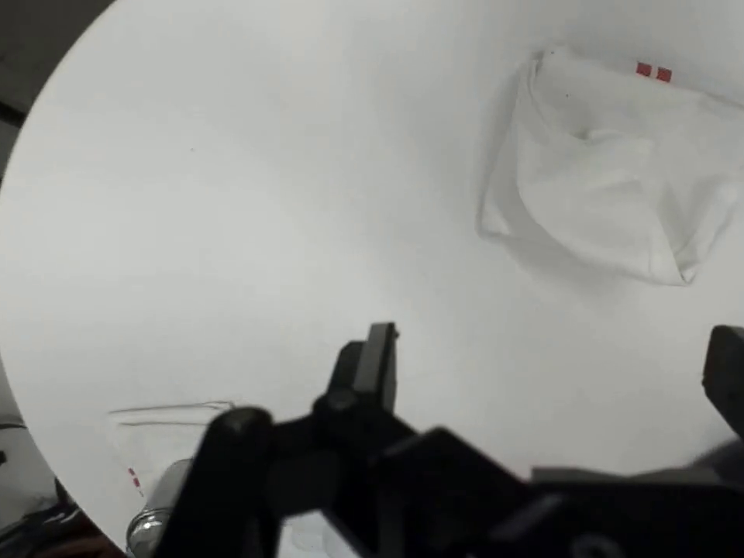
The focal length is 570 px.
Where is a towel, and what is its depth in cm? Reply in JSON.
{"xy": [632, 152], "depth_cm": 42.4}
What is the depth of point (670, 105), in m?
0.405
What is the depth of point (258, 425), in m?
0.103
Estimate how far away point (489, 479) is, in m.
0.086
